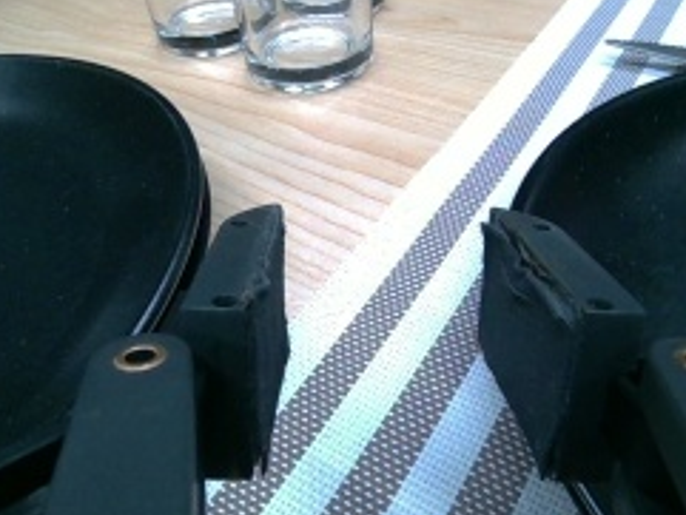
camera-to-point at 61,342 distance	0.149m
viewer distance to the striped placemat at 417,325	0.167m
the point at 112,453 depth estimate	0.058m
